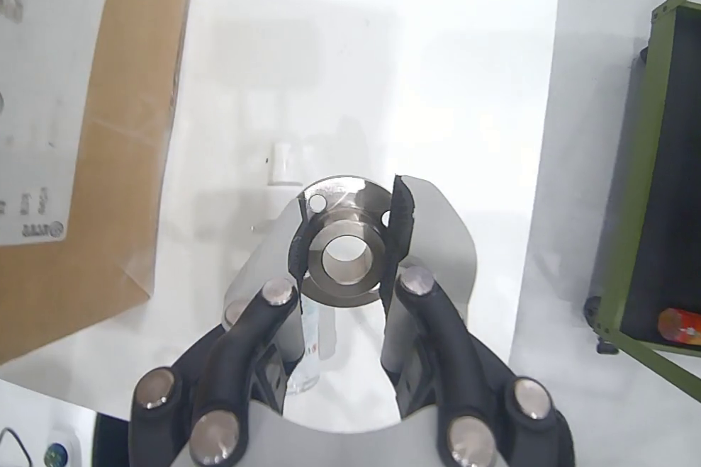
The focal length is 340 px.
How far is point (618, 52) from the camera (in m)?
0.735
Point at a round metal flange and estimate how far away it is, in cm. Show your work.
Pixel: (343, 205)
Edges: (346, 307), (347, 176)
Size in pixels = √((347 − 346)² + (307 − 176)²) = 131 px
Physical size ≈ 4.7 cm
Depth = focal length × physical size ÷ size in pixels = 340 × 4.7 ÷ 131 = 12.2 cm
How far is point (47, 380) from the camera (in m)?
0.250
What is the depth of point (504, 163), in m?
0.202
